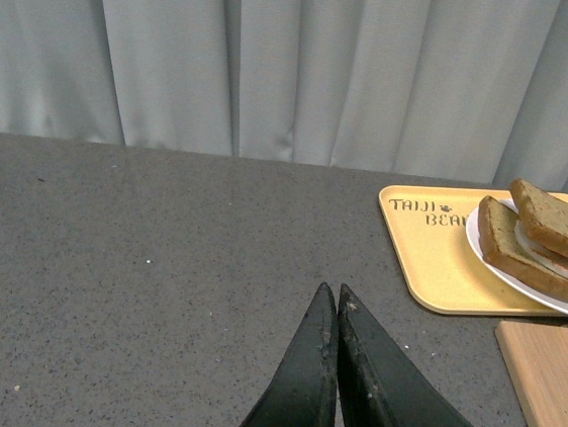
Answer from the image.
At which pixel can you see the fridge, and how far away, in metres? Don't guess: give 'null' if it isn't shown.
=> null
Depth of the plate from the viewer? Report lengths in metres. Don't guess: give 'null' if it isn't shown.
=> 0.466 m
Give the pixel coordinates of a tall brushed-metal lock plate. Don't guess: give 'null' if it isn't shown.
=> null
